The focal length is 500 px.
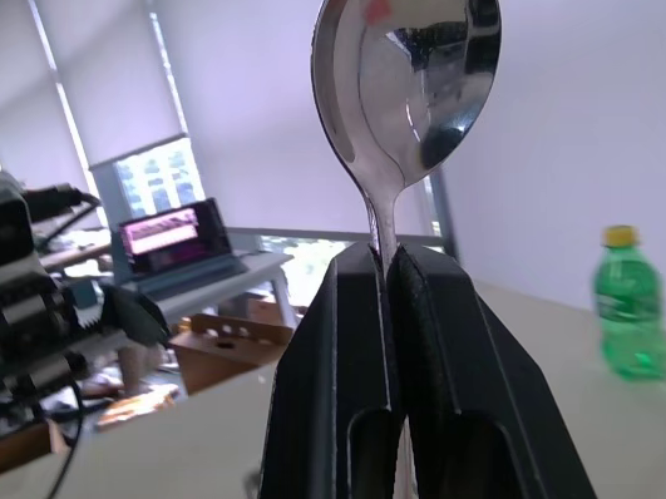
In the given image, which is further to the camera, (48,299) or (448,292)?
(48,299)

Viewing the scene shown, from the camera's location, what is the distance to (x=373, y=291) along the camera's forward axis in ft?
0.249

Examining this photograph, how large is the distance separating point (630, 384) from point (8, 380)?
1.779ft

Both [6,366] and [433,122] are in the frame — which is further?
[6,366]

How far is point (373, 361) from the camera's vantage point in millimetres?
63

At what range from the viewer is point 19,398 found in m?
0.237

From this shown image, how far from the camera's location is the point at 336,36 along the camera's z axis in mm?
104

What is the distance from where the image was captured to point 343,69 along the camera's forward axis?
10.5 cm

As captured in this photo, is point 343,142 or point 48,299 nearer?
point 343,142

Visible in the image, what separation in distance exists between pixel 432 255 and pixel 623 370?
538mm

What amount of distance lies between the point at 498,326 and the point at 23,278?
0.868 feet

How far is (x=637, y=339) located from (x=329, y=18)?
1.781 ft

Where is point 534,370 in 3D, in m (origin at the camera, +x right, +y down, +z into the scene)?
(0.026, 0.016, 0.066)

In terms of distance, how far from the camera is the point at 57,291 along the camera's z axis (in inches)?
10.13

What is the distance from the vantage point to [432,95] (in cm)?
10.5

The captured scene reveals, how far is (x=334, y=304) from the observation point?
0.073 metres

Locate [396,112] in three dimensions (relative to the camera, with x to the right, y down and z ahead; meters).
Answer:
(0.014, -0.030, 0.106)
